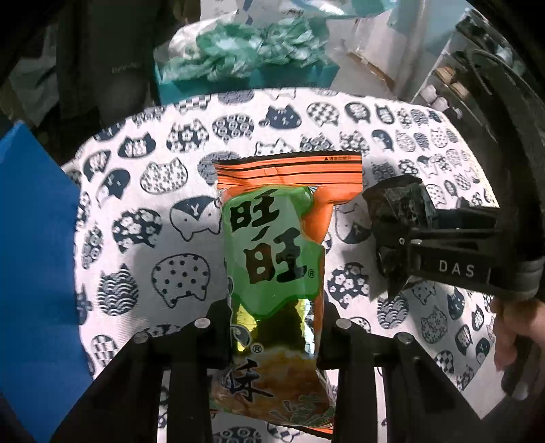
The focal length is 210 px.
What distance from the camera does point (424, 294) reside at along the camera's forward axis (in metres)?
0.162

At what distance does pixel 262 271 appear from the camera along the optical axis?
0.076 metres

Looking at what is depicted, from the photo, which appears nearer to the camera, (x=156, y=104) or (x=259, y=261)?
(x=259, y=261)

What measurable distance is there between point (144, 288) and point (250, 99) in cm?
20.5

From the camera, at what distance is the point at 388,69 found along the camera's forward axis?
3.291 feet

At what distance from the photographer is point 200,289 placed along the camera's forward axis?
0.133 meters

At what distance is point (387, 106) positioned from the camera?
0.232 m

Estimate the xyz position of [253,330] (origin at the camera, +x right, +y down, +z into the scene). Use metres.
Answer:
(-0.006, 0.037, 0.071)

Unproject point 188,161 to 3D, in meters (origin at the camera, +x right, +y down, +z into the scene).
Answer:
(-0.073, -0.061, 0.167)

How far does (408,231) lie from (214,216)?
0.466 feet

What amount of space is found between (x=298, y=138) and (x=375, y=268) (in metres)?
0.147

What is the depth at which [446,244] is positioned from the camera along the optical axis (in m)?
0.079

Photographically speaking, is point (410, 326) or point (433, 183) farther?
point (433, 183)

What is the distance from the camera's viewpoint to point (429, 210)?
0.145 meters

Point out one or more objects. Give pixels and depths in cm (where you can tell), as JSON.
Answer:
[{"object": "teal box", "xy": [246, 81], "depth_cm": 27.4}, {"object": "cat-patterned cloth", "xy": [170, 153], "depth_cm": 16.5}, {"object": "blue panel", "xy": [34, 256]}]

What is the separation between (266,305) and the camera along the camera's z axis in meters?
0.073

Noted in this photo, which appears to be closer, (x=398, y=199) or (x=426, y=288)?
(x=398, y=199)

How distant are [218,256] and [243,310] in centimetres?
7.8
